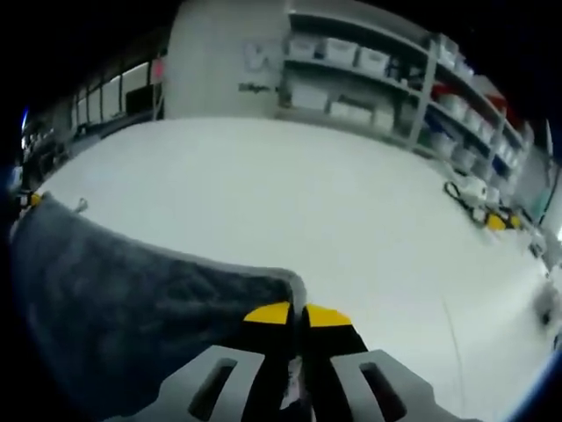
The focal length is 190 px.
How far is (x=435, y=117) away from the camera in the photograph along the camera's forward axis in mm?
1818

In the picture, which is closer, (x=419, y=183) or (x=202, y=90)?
(x=419, y=183)

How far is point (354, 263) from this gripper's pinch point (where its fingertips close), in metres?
0.060

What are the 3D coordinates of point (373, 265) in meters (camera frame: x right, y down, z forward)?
(0.078, 0.044, 0.164)

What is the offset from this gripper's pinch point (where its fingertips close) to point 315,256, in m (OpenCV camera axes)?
(0.010, -0.022, 0.038)

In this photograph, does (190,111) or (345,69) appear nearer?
(345,69)

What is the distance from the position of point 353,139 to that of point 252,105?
2.001m

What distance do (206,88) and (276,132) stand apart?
2281 mm

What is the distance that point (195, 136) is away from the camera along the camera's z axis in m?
0.431

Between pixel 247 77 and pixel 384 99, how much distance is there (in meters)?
1.780

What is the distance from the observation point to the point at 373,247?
18.4 centimetres

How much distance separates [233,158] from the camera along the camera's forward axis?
31.7 centimetres

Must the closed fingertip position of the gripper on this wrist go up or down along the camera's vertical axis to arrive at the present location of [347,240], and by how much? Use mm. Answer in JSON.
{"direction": "up", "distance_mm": 34}

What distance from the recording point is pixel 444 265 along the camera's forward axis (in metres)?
0.171

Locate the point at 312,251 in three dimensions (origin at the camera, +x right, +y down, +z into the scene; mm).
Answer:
(18, 29, 169)

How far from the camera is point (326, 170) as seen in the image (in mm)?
328

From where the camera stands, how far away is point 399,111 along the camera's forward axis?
1875 millimetres

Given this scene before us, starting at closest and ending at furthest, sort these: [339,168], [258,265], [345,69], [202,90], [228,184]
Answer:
[258,265]
[228,184]
[339,168]
[345,69]
[202,90]

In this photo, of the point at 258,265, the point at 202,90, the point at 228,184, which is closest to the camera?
the point at 258,265

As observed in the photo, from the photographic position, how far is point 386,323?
0.382 feet

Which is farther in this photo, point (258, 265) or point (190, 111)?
point (190, 111)

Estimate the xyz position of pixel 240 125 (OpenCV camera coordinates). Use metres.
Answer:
(-0.181, -0.326, 0.569)

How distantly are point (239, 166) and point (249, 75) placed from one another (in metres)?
2.339

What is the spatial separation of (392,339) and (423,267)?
0.102 m

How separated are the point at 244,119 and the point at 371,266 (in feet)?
2.452

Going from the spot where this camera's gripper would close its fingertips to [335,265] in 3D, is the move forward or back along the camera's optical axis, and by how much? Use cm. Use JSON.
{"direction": "forward", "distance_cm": 3.2}

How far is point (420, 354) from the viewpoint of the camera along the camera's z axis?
0.091 m
